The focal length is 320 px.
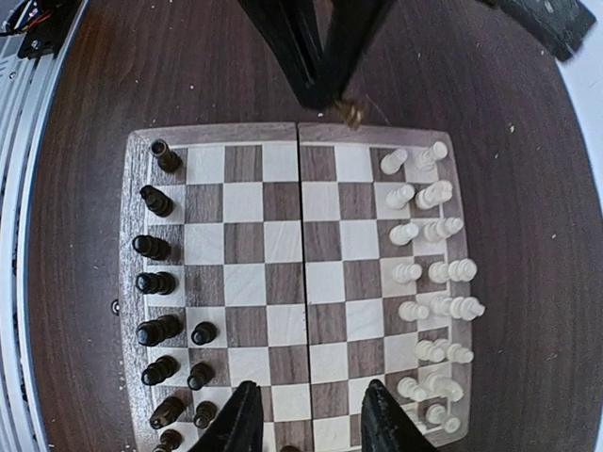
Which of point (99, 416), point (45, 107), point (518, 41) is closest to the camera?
point (99, 416)

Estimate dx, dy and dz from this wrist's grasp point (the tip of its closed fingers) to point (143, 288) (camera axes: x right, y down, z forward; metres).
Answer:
(-0.099, -0.016, 0.080)

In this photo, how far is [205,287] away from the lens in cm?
22.1

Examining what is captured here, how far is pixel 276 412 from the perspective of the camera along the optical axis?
0.21m

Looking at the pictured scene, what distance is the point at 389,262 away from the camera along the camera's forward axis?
0.794 ft

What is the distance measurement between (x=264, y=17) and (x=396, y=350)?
236mm

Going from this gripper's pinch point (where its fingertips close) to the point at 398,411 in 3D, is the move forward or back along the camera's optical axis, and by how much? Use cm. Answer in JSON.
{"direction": "back", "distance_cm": 2.3}

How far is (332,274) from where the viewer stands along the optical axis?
0.23 meters

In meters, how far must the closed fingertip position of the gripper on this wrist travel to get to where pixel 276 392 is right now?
0.14

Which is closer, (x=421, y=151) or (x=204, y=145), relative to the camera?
(x=204, y=145)

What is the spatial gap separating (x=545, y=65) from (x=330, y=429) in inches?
22.13

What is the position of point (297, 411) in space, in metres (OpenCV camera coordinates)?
(-0.007, 0.141, 0.212)

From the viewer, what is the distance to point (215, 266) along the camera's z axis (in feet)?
0.74

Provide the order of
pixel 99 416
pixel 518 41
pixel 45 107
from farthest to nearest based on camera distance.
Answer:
pixel 518 41 → pixel 45 107 → pixel 99 416

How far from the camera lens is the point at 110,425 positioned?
208 mm

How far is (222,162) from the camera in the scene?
0.24m

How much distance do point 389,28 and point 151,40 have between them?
10.61 inches

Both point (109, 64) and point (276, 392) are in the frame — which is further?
point (109, 64)

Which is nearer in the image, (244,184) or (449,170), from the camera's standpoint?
(244,184)

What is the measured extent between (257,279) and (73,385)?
0.20 meters

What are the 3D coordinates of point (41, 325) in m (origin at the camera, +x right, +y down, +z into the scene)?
(-0.244, 0.094, 0.214)

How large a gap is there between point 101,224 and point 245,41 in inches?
8.92

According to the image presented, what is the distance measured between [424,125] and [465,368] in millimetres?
235

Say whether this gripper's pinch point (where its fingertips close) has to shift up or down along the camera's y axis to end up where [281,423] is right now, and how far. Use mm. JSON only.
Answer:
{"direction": "down", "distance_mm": 96}

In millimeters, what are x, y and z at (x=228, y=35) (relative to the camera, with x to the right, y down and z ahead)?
(-82, -197, 289)

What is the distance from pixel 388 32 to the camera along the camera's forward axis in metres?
0.32

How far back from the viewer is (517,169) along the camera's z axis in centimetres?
30.9
